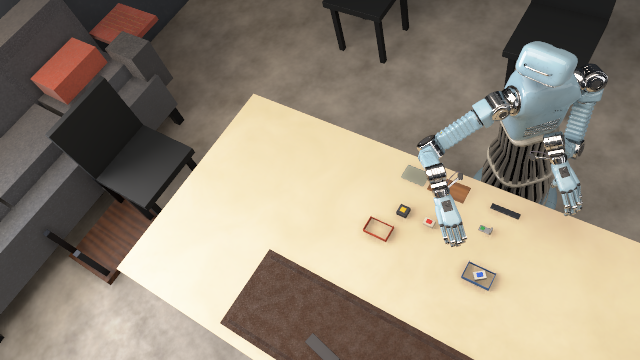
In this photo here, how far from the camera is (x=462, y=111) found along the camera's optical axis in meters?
3.530

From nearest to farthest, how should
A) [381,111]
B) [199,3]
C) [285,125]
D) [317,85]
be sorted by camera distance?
[285,125] → [381,111] → [317,85] → [199,3]

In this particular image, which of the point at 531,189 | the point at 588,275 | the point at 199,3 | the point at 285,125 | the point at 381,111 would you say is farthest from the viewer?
the point at 199,3

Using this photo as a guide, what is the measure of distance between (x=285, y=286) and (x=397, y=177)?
74.3cm

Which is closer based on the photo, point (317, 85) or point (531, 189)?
point (531, 189)

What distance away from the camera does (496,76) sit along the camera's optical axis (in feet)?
11.879

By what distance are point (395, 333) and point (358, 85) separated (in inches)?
84.93

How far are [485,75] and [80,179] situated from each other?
2.823m

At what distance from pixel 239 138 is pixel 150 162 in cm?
72.8

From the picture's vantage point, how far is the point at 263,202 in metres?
2.597

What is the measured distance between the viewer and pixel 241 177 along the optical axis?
2.703 meters

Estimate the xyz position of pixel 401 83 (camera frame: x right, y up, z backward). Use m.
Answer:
(0.590, 0.698, -3.761)

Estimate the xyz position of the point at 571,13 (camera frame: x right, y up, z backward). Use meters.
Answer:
(1.518, 1.005, -3.138)

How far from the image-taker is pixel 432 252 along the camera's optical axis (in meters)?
2.285

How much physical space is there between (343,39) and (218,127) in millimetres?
1162

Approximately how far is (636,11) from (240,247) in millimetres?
3232

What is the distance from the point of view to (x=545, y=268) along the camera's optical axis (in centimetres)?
215.1

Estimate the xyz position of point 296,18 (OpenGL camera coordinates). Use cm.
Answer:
(-19.6, 134.9, -434.3)

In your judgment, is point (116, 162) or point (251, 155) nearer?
point (251, 155)

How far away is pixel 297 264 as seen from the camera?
2.380 m

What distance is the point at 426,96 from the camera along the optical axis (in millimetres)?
3656

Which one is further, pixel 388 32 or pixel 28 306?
pixel 388 32

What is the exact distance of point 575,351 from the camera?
1.971 m
